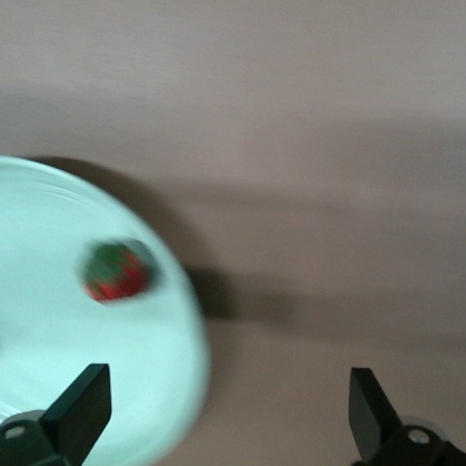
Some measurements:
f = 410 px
Up/down to aim the jaws at the plate at 13,221 (camera frame) = Up.
TCP advance needed to reach the plate at 13,221 = 0.064 meters.
L/R offset from the jaws to the plate at 13,221 = 0.124 meters to the left.
